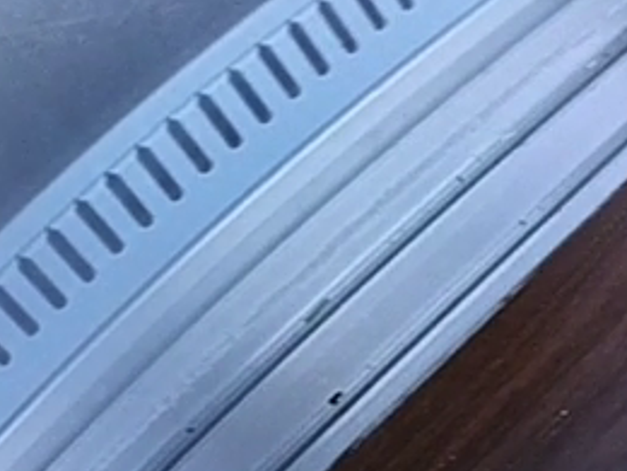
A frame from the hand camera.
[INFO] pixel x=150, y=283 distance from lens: 23.1 cm
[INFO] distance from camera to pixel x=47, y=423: 22.6 cm
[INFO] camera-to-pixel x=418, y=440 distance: 27.7 cm
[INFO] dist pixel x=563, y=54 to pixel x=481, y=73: 3.4 cm
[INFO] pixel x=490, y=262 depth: 27.2 cm
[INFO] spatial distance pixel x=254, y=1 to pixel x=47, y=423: 13.3 cm
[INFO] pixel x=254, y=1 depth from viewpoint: 22.6 cm
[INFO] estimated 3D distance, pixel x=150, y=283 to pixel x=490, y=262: 11.4 cm
